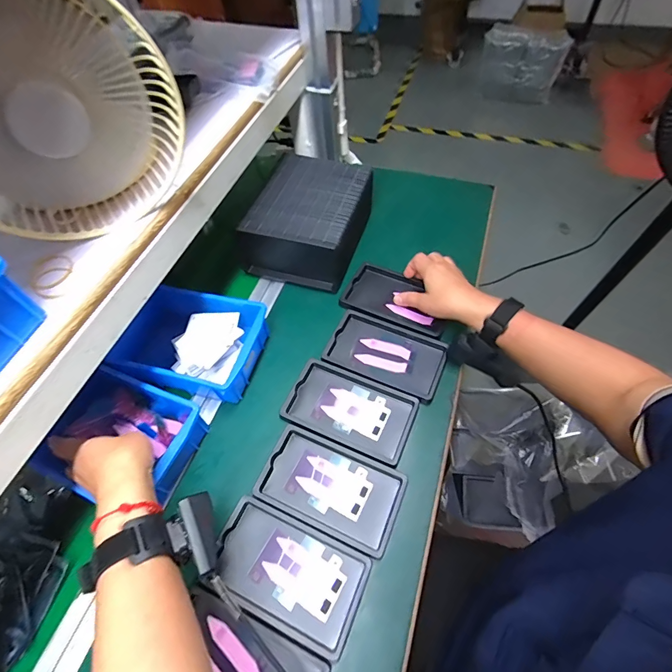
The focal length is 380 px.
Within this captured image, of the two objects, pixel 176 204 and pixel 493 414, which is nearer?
pixel 176 204

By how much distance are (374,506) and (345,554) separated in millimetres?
58

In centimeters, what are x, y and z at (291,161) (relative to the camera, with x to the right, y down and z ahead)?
(-7.4, -29.3, 63.6)

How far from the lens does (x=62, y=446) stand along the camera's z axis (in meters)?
0.398

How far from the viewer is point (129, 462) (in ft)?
1.138

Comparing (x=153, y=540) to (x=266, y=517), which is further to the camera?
(x=266, y=517)

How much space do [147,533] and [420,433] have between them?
313mm

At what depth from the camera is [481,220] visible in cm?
69.8

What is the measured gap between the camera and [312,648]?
361 mm

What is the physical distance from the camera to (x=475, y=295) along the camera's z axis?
489 millimetres

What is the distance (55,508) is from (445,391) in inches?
19.41

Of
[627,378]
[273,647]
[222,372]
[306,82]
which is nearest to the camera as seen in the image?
[273,647]

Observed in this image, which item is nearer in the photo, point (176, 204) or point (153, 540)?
point (153, 540)

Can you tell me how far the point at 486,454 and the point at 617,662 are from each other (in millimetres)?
606

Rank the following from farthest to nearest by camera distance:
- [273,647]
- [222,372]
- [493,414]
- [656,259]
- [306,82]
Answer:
[656,259], [493,414], [306,82], [222,372], [273,647]

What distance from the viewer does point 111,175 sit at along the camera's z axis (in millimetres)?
374

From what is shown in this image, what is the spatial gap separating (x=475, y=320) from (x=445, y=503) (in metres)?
0.475

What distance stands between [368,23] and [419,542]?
8.334 feet

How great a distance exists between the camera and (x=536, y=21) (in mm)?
1960

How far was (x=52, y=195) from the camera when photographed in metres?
0.355

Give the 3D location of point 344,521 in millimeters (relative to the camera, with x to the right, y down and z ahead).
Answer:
(10, 208, 426)

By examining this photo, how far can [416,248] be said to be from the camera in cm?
69.8

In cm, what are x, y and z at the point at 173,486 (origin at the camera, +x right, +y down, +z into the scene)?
(-19.1, 17.6, 44.6)
